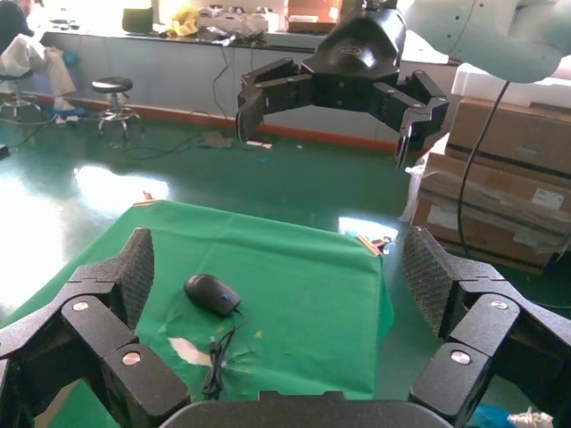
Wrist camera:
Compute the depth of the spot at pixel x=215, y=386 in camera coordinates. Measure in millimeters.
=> Its depth is about 531 mm.
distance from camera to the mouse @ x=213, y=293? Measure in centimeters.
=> Depth: 64.3 cm.
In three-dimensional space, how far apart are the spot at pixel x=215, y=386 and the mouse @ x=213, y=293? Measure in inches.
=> About 6.2 in apart.
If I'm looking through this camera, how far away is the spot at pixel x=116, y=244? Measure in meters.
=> 0.768 m.
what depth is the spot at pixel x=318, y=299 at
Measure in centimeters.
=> I'd estimate 69.6 cm.
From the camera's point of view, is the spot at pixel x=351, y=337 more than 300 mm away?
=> Yes
